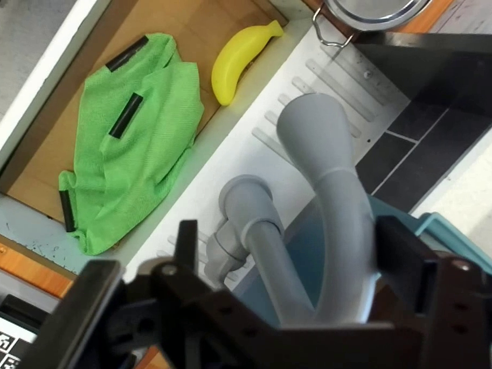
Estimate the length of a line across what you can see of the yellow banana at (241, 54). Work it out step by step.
Actual span ≈ 8.5 cm
Edges: (213, 92), (265, 24)
Apparent span = √((265 − 213)² + (92 − 24)²) = 86 px
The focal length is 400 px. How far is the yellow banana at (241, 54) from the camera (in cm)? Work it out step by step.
Distance from the camera = focal length × actual span ÷ apparent span = 400 × 8.5 ÷ 86 = 39.5 cm
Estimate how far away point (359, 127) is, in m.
0.366
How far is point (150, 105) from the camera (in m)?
0.396
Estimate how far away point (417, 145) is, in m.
0.322
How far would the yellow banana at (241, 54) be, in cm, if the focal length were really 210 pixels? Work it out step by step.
Distance from the camera = focal length × actual span ÷ apparent span = 210 × 8.5 ÷ 86 = 20.8 cm
